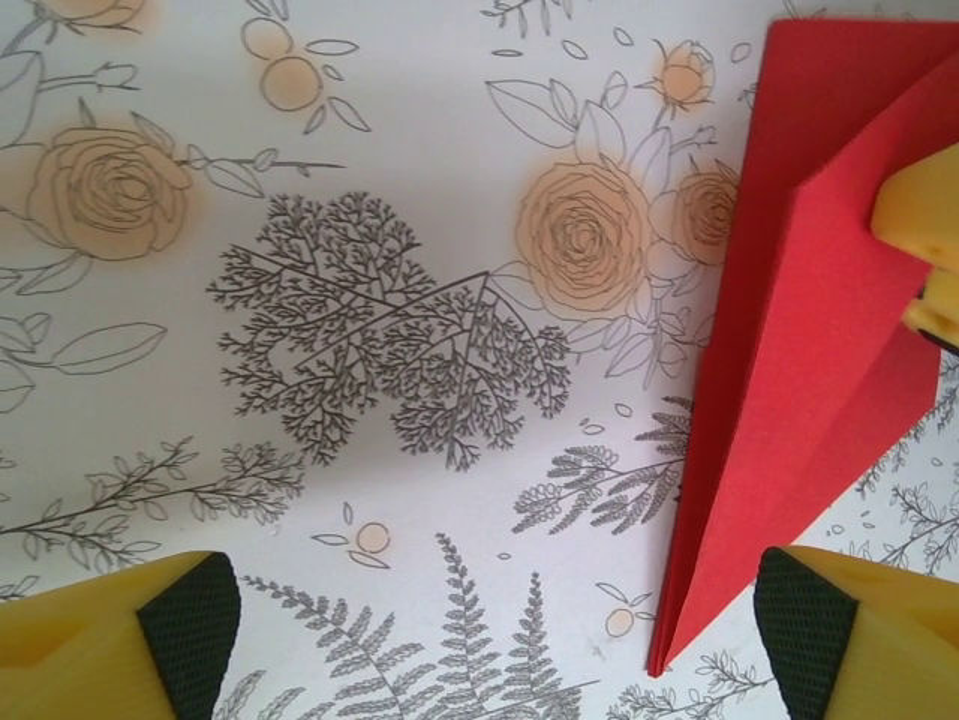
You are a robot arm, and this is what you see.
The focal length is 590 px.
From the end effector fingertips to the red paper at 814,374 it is 10.3 cm.
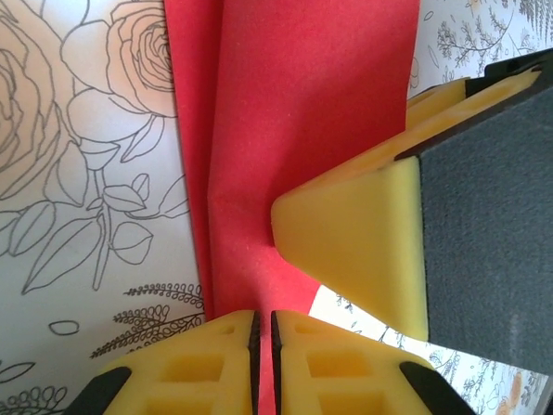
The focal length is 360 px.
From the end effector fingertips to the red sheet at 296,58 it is 6.6 cm.
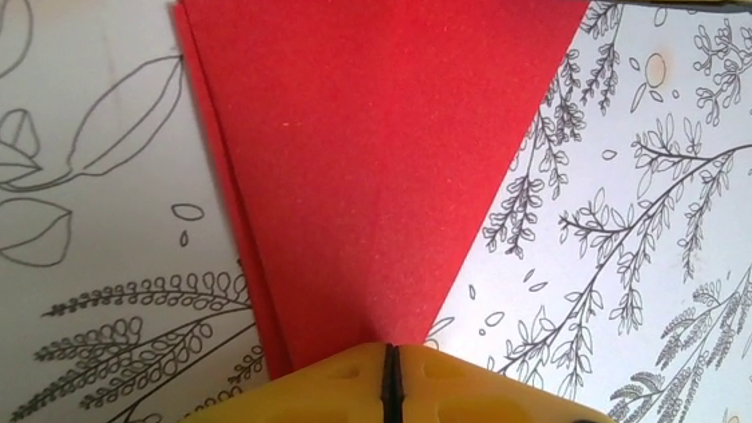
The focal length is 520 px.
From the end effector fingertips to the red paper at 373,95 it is 4.8 cm.
